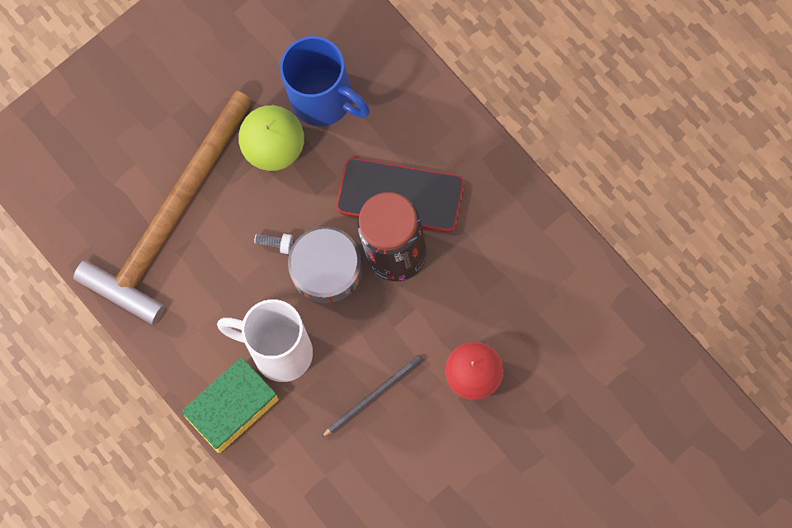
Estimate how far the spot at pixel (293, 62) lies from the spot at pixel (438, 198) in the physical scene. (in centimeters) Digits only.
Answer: 23
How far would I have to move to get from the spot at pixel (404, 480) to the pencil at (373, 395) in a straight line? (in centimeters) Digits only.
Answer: 10
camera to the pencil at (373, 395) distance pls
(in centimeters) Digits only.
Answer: 323
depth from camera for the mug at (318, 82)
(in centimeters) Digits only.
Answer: 334
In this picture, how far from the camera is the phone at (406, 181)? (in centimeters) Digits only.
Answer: 329
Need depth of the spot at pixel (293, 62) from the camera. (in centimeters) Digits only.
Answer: 328
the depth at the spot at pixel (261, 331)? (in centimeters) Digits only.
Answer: 324
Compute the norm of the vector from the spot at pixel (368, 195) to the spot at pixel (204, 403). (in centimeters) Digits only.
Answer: 31
